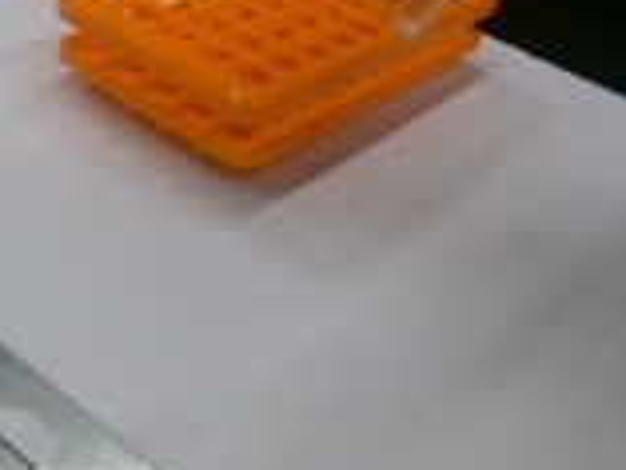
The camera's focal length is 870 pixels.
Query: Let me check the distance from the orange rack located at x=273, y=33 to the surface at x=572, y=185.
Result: approximately 17.1 centimetres
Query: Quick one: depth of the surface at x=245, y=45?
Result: approximately 39.7 centimetres
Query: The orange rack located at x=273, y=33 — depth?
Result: approximately 41.1 centimetres
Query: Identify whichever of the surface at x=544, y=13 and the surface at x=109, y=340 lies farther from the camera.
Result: the surface at x=544, y=13
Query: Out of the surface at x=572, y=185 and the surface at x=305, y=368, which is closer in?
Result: the surface at x=305, y=368
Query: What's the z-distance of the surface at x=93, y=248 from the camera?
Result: approximately 33.0 centimetres
